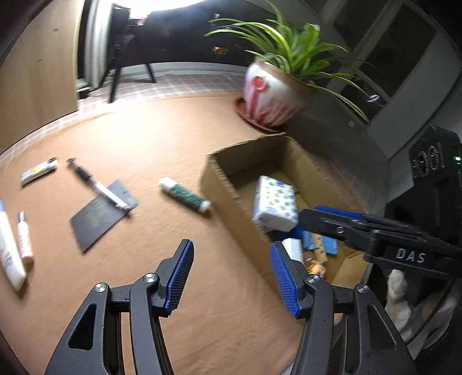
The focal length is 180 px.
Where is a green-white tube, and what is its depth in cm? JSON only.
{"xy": [184, 194], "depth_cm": 22.1}
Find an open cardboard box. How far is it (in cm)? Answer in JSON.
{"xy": [222, 187], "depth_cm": 19.5}
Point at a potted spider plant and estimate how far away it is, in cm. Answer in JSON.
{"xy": [271, 92], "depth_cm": 29.6}
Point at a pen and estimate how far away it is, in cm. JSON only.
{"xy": [98, 184], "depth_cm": 18.9}
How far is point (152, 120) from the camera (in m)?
0.29
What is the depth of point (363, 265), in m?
0.21
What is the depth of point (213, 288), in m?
0.19
